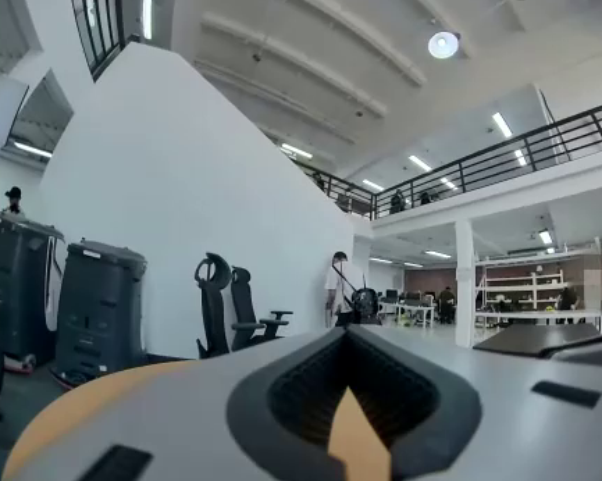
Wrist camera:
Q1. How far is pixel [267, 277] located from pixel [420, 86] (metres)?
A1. 6.05 m

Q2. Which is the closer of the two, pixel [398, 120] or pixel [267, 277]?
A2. Pixel [267, 277]

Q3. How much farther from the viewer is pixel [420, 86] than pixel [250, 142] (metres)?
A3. 1.59 m

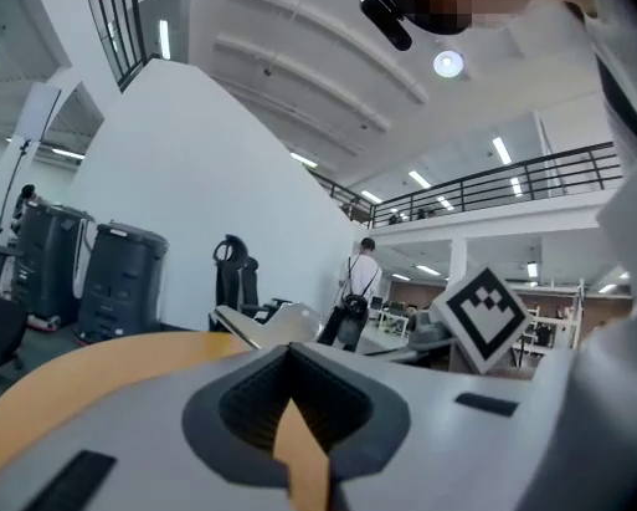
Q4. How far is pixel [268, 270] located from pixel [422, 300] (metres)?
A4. 7.79 m

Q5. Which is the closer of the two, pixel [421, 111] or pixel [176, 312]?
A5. Pixel [176, 312]

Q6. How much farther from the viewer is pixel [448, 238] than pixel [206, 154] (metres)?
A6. 2.09 m

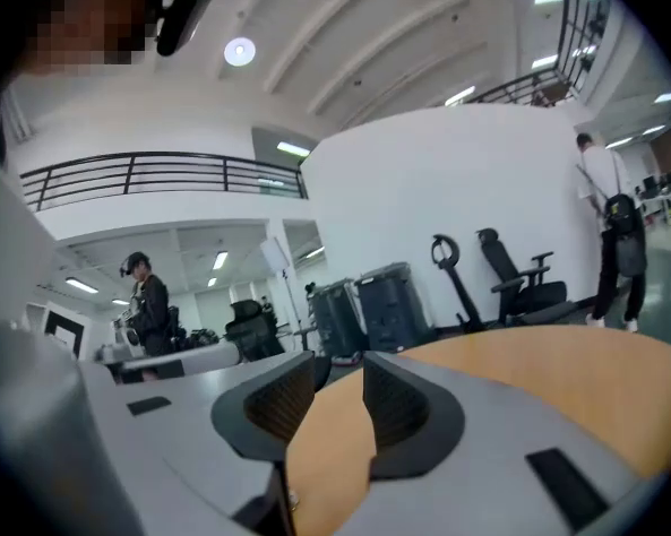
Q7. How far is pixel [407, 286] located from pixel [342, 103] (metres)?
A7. 5.49 m

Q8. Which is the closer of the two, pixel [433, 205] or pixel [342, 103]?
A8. Pixel [433, 205]

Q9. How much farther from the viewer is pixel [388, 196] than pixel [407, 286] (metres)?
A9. 0.46 m

